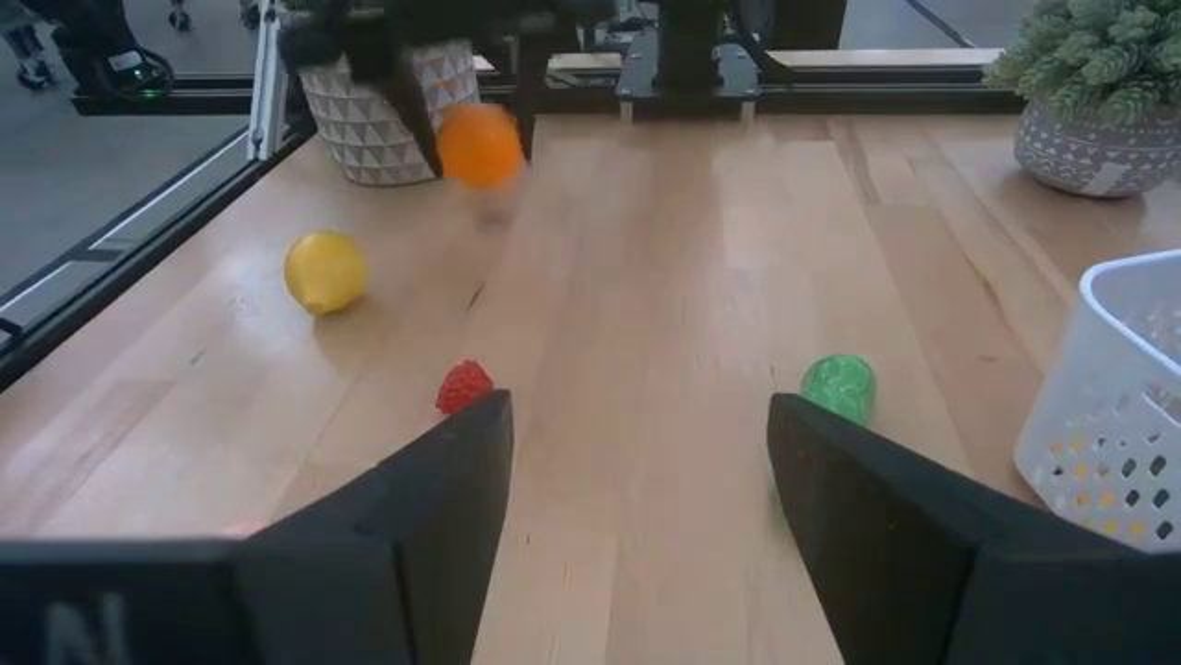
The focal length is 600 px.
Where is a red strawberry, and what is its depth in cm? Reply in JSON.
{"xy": [465, 381], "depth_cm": 27.6}
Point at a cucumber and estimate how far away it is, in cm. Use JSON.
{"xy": [838, 386], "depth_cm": 24.8}
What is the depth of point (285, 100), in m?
0.540
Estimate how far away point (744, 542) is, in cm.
22.7
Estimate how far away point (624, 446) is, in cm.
26.5
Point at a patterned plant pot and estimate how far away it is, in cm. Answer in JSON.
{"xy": [1097, 159], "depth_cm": 37.2}
